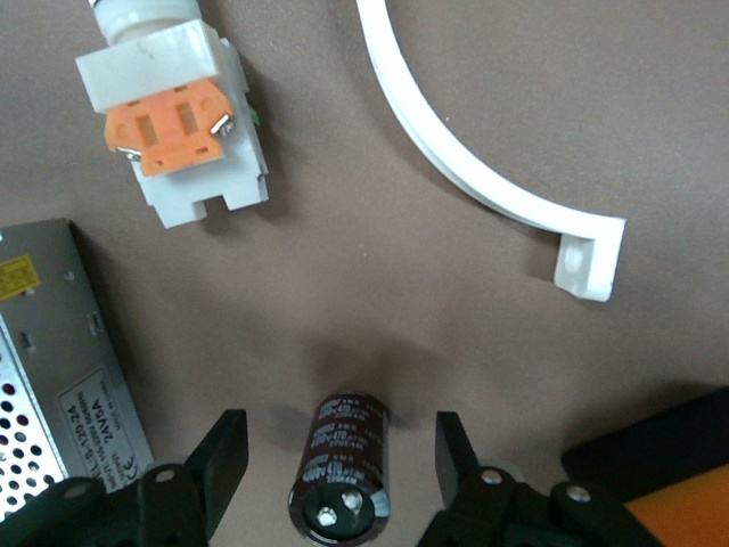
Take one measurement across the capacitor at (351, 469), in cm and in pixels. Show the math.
Real size ≈ 2.6 cm
Edges: (299, 469), (387, 469)
Apparent size = 387 − 299 = 88 px
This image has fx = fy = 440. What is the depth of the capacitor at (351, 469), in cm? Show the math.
Distance from the camera = focal length × real size / apparent size = 440 × 2.6 / 88 = 13.0 cm
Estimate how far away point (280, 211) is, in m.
0.149
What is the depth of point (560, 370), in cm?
16.0
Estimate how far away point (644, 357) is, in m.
0.157
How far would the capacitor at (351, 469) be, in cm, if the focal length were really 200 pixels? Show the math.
Distance from the camera = focal length × real size / apparent size = 200 × 2.6 / 88 = 5.9 cm
